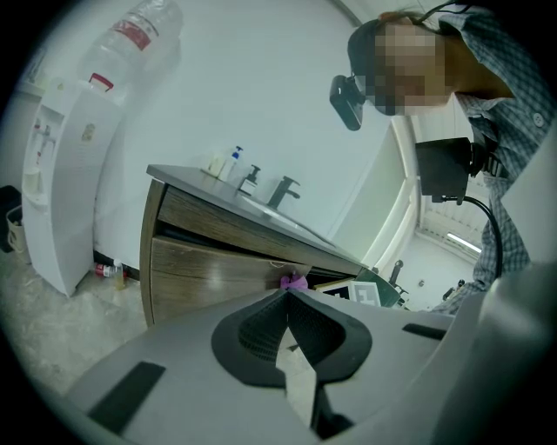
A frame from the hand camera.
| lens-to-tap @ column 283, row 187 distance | 26.6 in |
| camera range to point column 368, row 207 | 57.3 in |
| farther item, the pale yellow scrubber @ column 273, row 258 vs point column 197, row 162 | Pale yellow scrubber not visible |
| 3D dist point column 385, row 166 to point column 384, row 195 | 16.4 in |
